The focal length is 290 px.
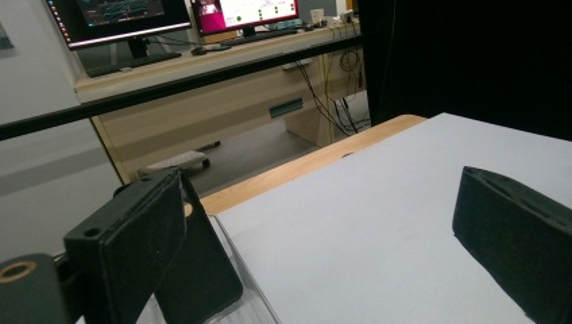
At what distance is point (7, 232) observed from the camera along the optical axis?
117.6cm

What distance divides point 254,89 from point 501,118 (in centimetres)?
109.2

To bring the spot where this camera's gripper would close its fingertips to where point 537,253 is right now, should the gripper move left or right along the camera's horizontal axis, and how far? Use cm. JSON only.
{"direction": "right", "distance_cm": 4.7}

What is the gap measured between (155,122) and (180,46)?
80.5 cm

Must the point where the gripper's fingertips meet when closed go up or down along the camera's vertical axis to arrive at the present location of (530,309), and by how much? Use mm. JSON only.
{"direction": "down", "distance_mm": 28}

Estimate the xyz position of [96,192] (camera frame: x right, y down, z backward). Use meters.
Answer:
(-0.844, 0.135, -1.288)

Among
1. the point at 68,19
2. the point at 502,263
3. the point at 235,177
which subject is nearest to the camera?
the point at 502,263

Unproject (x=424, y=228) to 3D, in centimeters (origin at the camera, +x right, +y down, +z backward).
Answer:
(17.1, 8.3, -36.3)

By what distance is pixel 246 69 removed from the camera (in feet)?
3.715

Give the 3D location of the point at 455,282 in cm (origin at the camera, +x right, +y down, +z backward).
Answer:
(17.0, 12.2, -29.3)

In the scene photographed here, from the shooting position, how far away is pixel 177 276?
301mm

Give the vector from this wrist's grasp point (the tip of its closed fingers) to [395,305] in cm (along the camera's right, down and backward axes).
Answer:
(9.6, 13.1, -16.8)

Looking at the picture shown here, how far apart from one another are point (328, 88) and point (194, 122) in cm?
80.7

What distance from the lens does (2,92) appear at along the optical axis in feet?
3.357

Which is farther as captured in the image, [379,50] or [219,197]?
[379,50]

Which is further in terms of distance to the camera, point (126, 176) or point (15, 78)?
point (126, 176)

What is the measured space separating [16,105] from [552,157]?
5.011 ft

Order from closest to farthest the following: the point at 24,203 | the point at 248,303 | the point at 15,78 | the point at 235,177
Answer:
1. the point at 248,303
2. the point at 15,78
3. the point at 24,203
4. the point at 235,177

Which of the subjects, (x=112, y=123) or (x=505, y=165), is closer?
(x=505, y=165)

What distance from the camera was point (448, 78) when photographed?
124.5 centimetres

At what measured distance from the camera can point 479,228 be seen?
82 mm

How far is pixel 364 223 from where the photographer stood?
39.0cm

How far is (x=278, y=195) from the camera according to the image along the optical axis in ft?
1.570

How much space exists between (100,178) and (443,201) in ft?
4.451

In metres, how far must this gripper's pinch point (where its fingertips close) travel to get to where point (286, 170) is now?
0.472

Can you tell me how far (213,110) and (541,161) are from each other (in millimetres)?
1297

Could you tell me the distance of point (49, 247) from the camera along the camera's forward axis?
4.187ft
